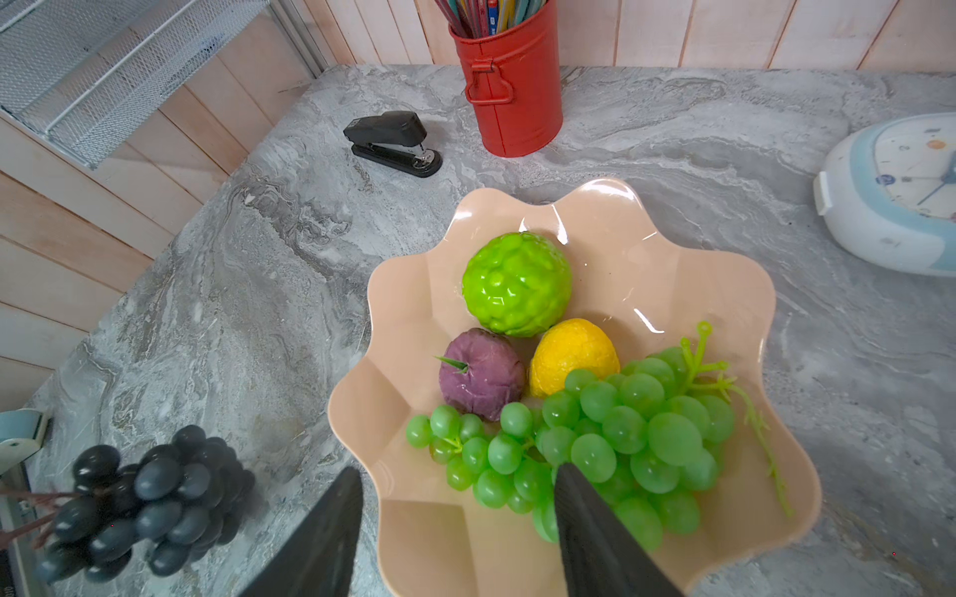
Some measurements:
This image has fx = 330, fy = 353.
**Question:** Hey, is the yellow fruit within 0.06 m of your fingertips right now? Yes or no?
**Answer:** no

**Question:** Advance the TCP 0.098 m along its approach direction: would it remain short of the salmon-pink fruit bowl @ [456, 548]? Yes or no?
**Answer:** no

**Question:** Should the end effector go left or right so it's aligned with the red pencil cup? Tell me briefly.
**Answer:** For the red pencil cup, it's right.

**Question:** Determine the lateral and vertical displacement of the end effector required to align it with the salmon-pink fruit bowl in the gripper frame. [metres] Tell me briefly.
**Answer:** Translate 0.002 m right and 0.106 m down.

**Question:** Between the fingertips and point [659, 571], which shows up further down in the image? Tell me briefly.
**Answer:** Point [659, 571] is further down in the image.

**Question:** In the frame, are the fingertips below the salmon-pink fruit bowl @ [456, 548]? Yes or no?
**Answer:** No.

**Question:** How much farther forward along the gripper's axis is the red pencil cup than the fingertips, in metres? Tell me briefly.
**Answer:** About 0.273 m, forward only.

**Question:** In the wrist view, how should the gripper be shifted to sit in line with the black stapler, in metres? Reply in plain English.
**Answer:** Needs 0.075 m left and 0.063 m up to point at the black stapler.

